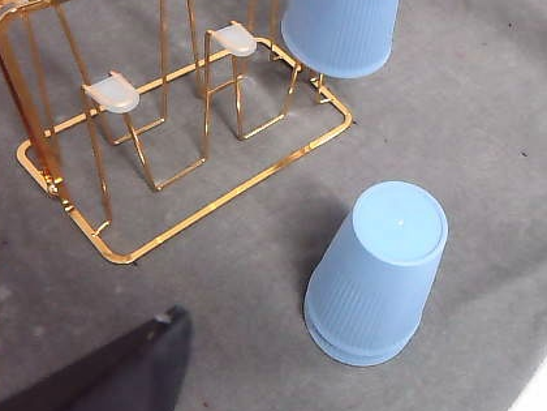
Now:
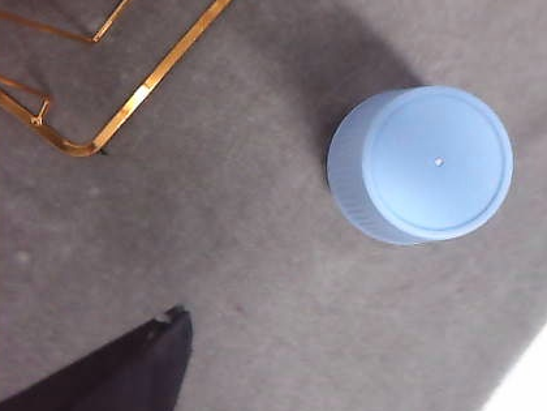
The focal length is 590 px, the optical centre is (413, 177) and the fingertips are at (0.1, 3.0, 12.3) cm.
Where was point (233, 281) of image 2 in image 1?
[208, 379]
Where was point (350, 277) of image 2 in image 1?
[307, 390]
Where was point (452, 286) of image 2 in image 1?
out of view
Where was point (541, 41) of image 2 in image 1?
[469, 239]
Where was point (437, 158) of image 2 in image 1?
[397, 221]
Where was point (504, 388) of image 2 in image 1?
out of view
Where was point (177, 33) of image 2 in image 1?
[215, 195]
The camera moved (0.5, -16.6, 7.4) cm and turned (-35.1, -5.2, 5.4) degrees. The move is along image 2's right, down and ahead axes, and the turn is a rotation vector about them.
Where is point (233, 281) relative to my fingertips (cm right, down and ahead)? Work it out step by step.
Same point in image 1: (208, 379)
Lens distortion: small
Without the rotation = (208, 379) rotated by (35.1, 5.2, -5.4) degrees = (273, 21)
Parallax in y = 21 - 281 = -260 px
Pixels from centre = 21 - 177 = -156 px
Depth = (focal length * move down - pixels from centre * move ahead) / parallax = (590 * (-16.6) - (-156) * 7.4) / (-260) = (-9794 - (-1154.4)) / (-260) = -8639.6 / (-260) = 33.2 cm
Right of the camera = (x - centre x) * depth / focal length = (233 - 413) * 33.2 / 590 = -10.1 cm
Down from the camera = (y - centre y) * depth / focal length = (281 - 177) * 33.2 / 590 = 5.9 cm
Offset = (right, down, depth) - fingertips = (-10.1, 5.9, 33.2) - (0.1, 3.0, 12.3) = (-10.2, 2.9, 20.9) cm
Is that point where the fingertips would close? no
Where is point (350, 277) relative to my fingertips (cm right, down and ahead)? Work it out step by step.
Same point in image 1: (307, 390)
Lens distortion: small
Without the rotation = (307, 390) rotated by (35.1, 5.2, -5.4) degrees = (368, 22)
Parallax in y = 22 - 277 = -255 px
Pixels from centre = 22 - 177 = -155 px
Depth = (focal length * move down - pixels from centre * move ahead) / parallax = (590 * (-16.6) - (-155) * 7.4) / (-255) = (-9794 - (-1147)) / (-255) = -8647 / (-255) = 33.9 cm
Right of the camera = (x - centre x) * depth / focal length = (350 - 413) * 33.9 / 590 = -3.6 cm
Down from the camera = (y - centre y) * depth / focal length = (277 - 177) * 33.9 / 590 = 5.7 cm
Offset = (right, down, depth) - fingertips = (-3.6, 5.7, 33.9) - (0.1, 3.0, 12.3) = (-3.7, 2.7, 21.6) cm
Is that point where the fingertips would close? no
